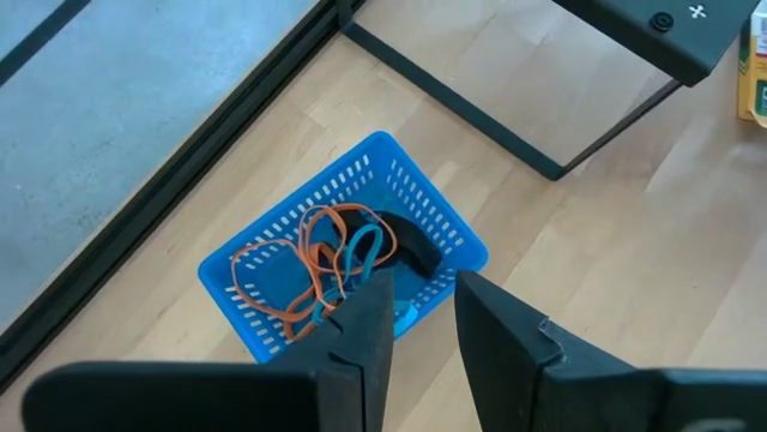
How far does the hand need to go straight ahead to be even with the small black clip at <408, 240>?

The small black clip at <408, 240> is 16.1 centimeters ahead.

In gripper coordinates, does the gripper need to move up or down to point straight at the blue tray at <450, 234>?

For pointing at the blue tray at <450, 234>, the required vertical shift in gripper coordinates is down.

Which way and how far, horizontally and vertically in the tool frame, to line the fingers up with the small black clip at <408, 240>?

In the gripper's own frame, pointing the fingers straight at the small black clip at <408, 240> calls for a shift of 0.4 centimeters to the right and 5.4 centimeters down.

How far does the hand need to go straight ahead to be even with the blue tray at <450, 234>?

The blue tray at <450, 234> is 15.1 centimeters ahead.

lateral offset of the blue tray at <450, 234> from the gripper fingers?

Close to 3.2 centimeters to the right.

